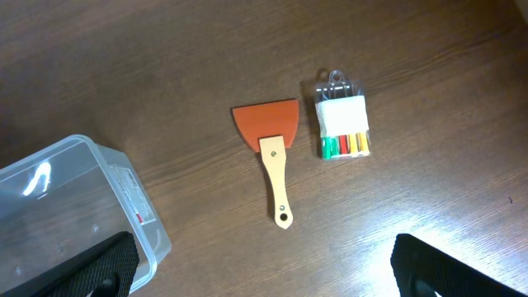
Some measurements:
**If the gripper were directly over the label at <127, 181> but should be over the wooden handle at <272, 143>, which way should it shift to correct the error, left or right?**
right

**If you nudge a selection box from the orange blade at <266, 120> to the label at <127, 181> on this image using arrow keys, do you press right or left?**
left

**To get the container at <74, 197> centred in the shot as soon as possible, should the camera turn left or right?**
left

